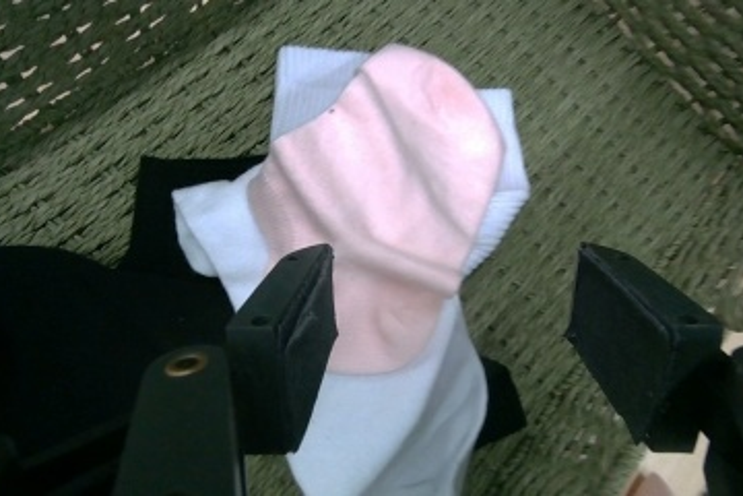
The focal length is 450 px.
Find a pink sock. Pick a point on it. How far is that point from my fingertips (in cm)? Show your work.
Where the fingertips would meet: at (451, 273), depth ~ 11.2 cm
Pink sock: at (372, 184), depth ~ 16.2 cm
Ahead = object depth - fingertip depth = 16.2 - 11.2 = 5.0 cm
Right of the fingertips ~ -2.4 cm
Down from the fingertips ~ -2.9 cm
Straight-line distance = sqrt(ahead**2 + right**2 + down**2) = sqrt(5.0**2 + (-2.4)**2 + (-2.9)**2) = 6.3 cm
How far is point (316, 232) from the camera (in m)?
0.160
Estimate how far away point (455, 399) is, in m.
0.182
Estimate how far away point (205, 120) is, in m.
0.205
